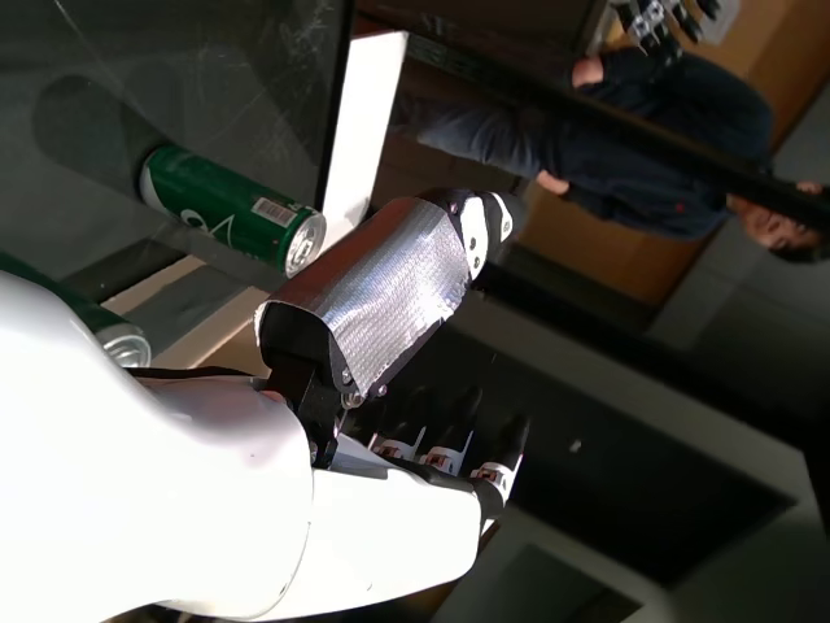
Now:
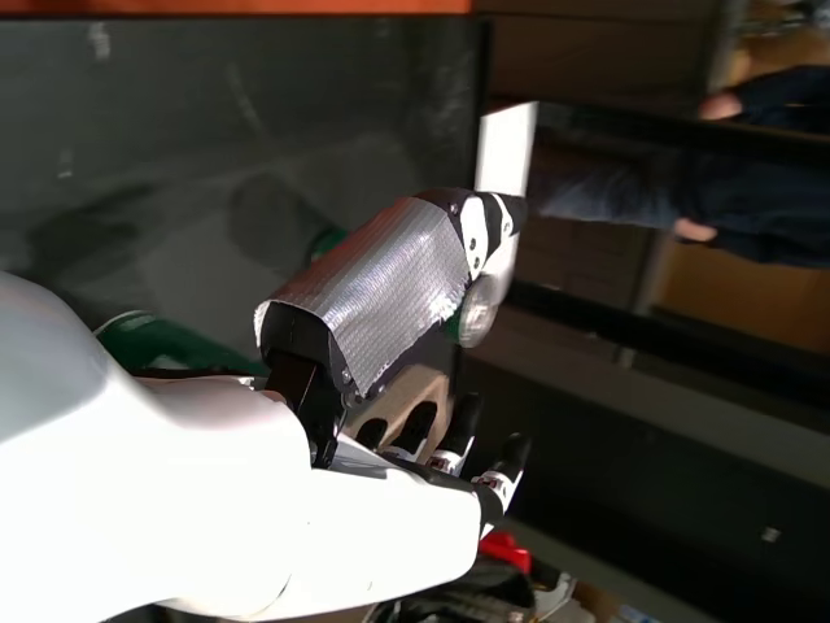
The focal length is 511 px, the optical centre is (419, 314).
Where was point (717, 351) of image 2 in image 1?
[537, 299]
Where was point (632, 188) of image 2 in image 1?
[503, 133]
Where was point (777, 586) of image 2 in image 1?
[569, 489]
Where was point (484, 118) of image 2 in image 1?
[351, 43]
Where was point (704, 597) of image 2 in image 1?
[514, 499]
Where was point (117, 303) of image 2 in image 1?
out of view
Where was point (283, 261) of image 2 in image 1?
[103, 172]
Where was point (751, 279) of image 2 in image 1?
[595, 234]
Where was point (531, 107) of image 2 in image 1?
[401, 36]
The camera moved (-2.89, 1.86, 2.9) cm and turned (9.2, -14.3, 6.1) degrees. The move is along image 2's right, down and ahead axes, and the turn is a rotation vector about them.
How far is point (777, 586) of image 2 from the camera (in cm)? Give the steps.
Same point in image 1: (569, 489)
Lens distortion: small
Without the rotation = (569, 489) rotated by (-9.2, 14.3, -6.1) degrees = (768, 588)
Parallax in x = 768 − 777 = -9 px, too small to triangulate
Depth by eye ≈ 213.0 cm
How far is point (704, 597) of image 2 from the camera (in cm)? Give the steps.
Same point in image 1: (514, 499)
Lens distortion: small
Without the rotation = (514, 499) rotated by (-9.2, 14.3, -6.1) degrees = (698, 601)
Parallax in x = 698 − 704 = -6 px, too small to triangulate
Depth by eye ≈ 223.2 cm
